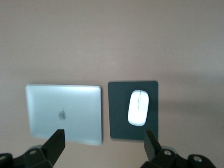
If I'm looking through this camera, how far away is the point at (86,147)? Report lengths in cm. 50.9 centimeters
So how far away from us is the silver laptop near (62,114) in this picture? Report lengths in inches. 19.8 inches
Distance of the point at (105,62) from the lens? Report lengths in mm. 449 millimeters
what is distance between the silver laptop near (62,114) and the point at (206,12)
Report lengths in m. 0.554 meters
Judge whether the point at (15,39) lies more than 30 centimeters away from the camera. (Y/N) Y
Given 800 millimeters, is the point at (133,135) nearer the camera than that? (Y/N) Y
